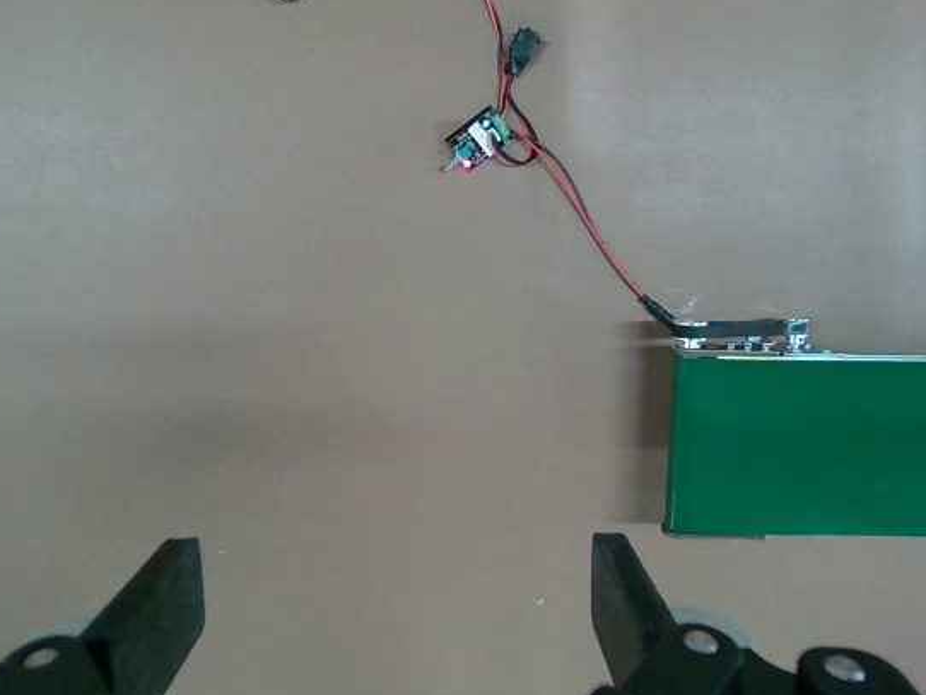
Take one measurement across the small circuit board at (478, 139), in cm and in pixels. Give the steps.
Actual size: about 6.4 cm
Endpoints: (443, 166), (503, 121)
Apparent size = sqrt((503 - 443)^2 + (166 - 121)^2) = 75 px
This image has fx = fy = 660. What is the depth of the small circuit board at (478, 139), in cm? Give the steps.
Distance = focal length * actual size / apparent size = 660 * 6.4 / 75 = 56.3 cm
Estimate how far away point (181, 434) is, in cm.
60.8
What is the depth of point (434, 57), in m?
0.57
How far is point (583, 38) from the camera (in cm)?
56.5
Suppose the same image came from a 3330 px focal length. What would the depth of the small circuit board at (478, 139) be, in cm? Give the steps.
Distance = focal length * actual size / apparent size = 3330 * 6.4 / 75 = 284.2 cm
